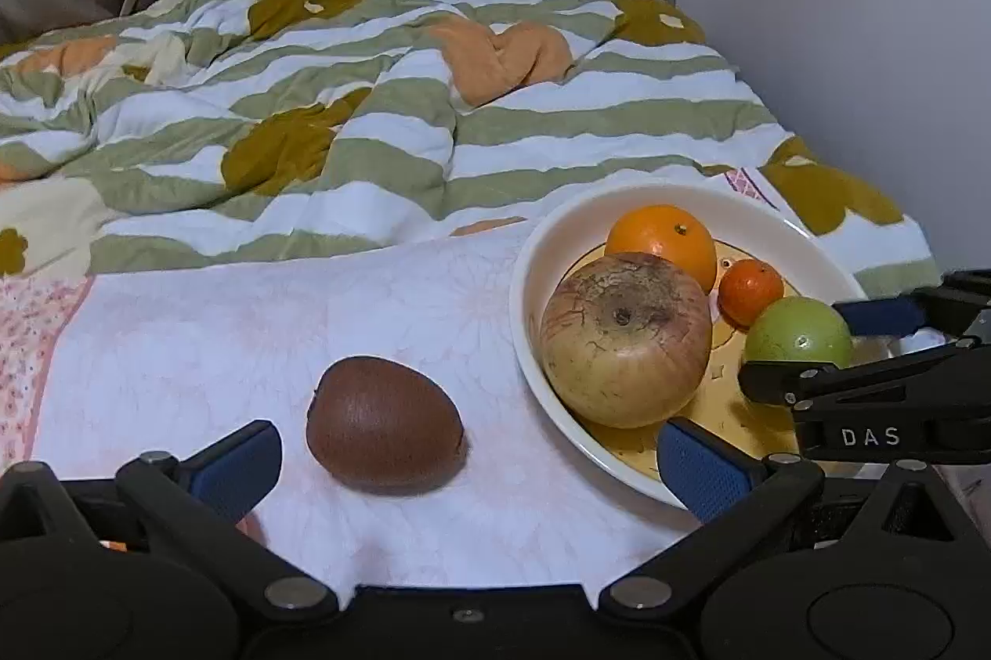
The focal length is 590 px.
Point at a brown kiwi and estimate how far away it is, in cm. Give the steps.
Position in the image: (381, 426)
Edge pixels: (307, 420), (461, 426)
Apparent size = √((461 - 307)² + (426 - 420)²) = 154 px
Actual size ≈ 6.3 cm
Depth = focal length · actual size / apparent size = 590 · 6.3 / 154 = 24.1 cm
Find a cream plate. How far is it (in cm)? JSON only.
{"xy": [743, 229], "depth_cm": 32.4}
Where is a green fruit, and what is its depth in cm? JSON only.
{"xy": [795, 327], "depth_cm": 22.6}
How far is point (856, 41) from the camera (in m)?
0.717
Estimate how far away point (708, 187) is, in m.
0.325
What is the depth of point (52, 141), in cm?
69.1
